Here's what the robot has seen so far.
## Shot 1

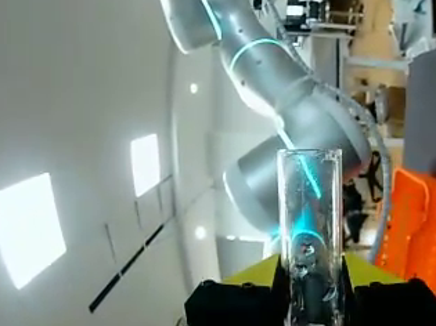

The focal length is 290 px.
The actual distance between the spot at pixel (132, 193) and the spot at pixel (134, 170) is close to 0.24 m.
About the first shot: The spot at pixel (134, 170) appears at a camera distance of 3.03 m.
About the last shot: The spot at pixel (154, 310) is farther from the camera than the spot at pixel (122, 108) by 0.46 m.
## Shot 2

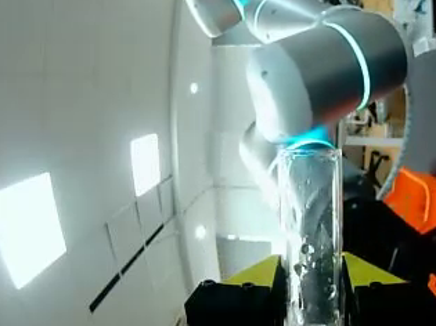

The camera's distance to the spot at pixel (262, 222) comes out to 5.51 m.
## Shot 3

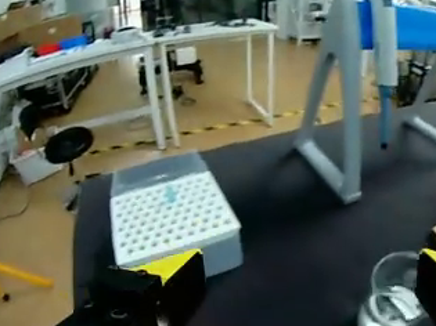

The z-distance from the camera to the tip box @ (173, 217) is 0.31 m.
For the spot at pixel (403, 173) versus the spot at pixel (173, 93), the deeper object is the spot at pixel (173, 93).
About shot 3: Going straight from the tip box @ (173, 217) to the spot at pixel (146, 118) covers 2.30 m.
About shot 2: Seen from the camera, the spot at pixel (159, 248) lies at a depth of 3.62 m.
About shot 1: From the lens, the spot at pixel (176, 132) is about 3.89 m away.
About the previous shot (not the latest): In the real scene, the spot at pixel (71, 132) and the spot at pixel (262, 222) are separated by 4.18 m, point to point.
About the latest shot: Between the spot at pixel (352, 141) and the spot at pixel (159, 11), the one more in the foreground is the spot at pixel (352, 141).
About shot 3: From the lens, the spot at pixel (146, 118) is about 2.49 m away.
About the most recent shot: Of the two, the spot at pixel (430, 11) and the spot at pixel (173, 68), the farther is the spot at pixel (173, 68).
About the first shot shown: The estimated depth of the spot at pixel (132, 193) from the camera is 3.02 m.
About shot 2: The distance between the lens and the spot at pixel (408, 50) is 0.24 m.
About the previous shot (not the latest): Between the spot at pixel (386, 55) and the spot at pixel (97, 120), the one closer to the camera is the spot at pixel (386, 55).
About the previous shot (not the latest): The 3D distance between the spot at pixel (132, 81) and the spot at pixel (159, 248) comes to 2.00 m.
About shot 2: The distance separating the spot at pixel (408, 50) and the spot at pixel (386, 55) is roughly 0.03 m.
